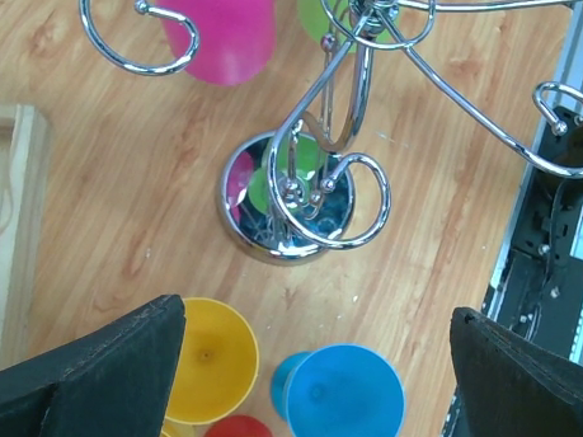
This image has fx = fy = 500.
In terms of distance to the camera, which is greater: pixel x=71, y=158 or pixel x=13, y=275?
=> Pixel x=71, y=158.
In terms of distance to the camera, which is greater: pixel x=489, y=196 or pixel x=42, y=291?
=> Pixel x=489, y=196.
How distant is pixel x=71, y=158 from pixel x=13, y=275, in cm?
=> 13.8 cm.
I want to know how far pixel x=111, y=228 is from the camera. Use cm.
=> 50.9 cm.
